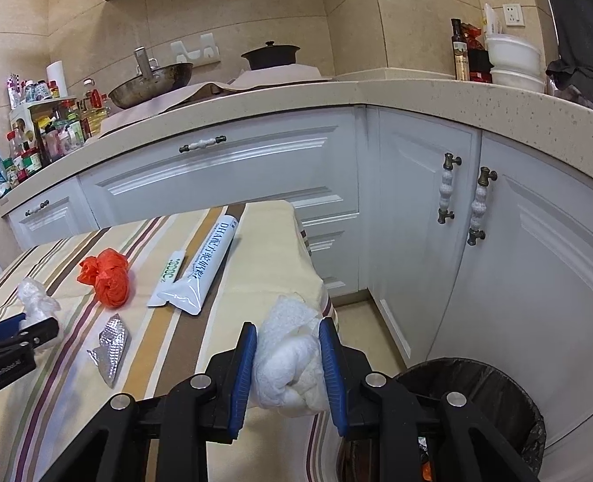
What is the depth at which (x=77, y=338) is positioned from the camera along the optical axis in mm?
197

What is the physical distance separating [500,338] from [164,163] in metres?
0.79

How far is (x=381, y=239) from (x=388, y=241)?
4.7cm

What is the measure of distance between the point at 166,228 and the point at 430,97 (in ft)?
1.50

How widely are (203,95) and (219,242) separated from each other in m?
0.52

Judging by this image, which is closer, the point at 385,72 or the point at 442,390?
the point at 442,390

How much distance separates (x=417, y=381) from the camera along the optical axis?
1.067 feet

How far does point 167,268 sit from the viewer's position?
0.28 metres

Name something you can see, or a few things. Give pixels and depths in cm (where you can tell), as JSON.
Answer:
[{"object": "black-lined trash bin", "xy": [481, 403]}, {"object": "white paper wad", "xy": [290, 363], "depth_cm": 10.3}]

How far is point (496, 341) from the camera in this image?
0.31 meters

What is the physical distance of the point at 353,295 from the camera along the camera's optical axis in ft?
3.19

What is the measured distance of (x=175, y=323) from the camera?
0.694ft

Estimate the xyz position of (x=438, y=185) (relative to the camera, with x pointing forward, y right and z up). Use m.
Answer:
(0.423, 0.248, 0.100)

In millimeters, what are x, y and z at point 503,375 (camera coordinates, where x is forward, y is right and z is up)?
(265, 299, -181)

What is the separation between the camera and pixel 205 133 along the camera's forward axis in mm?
594

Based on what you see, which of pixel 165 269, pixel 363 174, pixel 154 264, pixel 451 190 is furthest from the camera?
pixel 363 174

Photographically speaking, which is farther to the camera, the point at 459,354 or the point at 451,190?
the point at 459,354

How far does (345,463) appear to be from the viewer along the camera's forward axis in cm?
24.0
